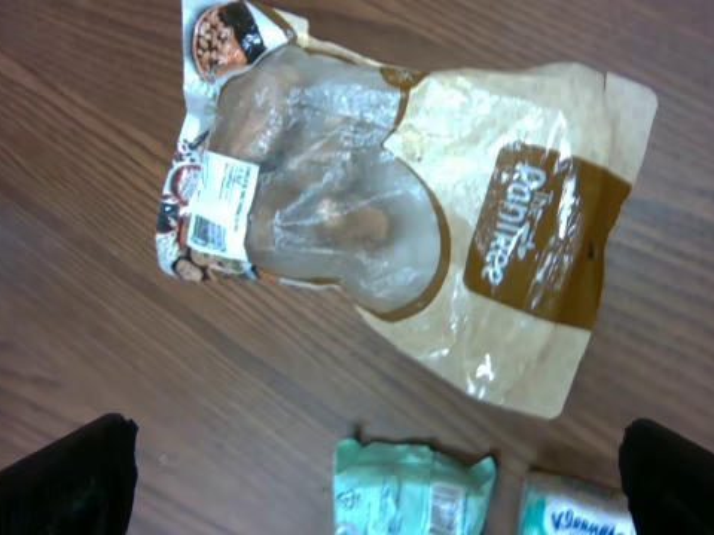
Relative to the camera, pixel (256, 195) sits at a depth of 226 millimetres.
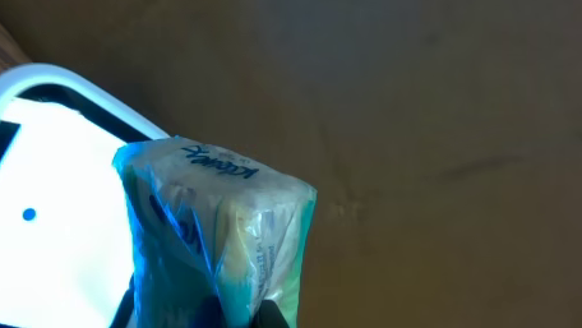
Relative to the camera, pixel (469, 241) sits at a depth of 226 millimetres.
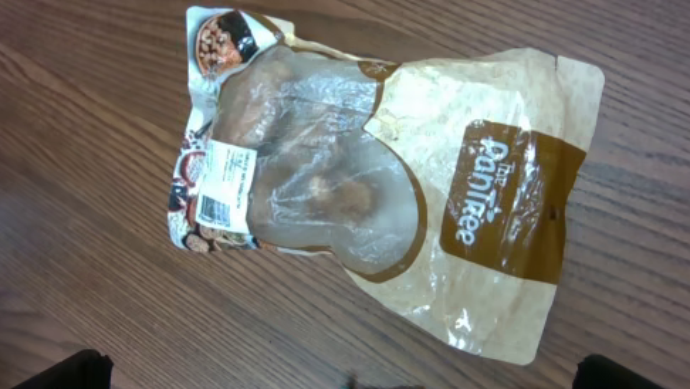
Relative to the camera, pixel (29, 83) sits at a depth of 342 millimetres.
